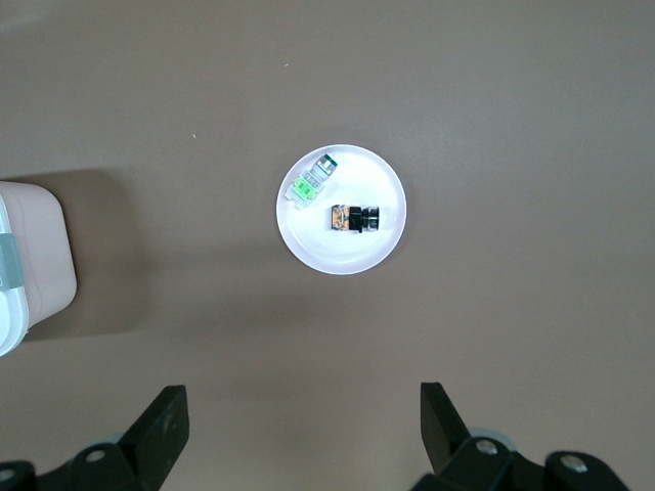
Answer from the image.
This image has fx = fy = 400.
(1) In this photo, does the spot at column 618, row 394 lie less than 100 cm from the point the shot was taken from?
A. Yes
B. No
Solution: A
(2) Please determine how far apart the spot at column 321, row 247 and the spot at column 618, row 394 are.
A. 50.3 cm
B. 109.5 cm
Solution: A
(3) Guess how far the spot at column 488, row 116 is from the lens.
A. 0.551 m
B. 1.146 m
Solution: A
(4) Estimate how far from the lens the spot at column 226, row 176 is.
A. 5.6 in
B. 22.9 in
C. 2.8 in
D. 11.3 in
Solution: B
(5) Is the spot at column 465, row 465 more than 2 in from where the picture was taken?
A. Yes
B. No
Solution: A
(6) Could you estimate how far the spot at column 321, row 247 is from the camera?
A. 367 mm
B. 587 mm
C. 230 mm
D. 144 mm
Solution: B
